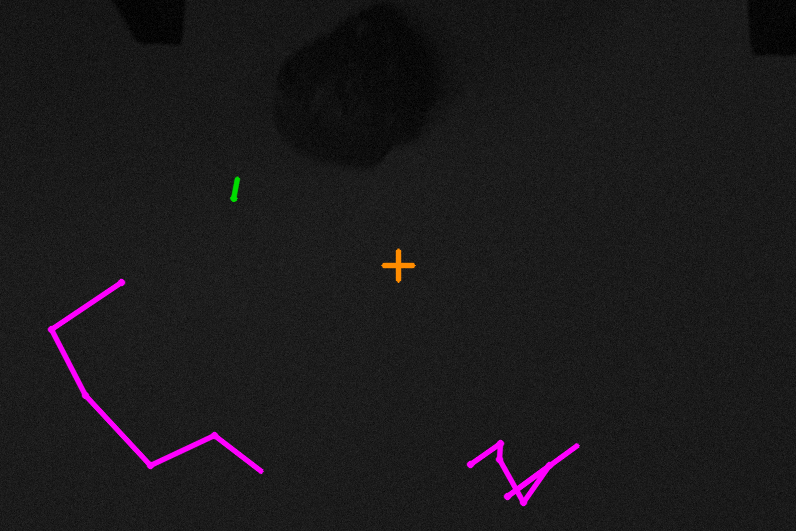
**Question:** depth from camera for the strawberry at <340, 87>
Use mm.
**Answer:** The strawberry at <340, 87> sits about 215 millimeters away.

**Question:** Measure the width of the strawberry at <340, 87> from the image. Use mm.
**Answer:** Close to 30 millimeters.

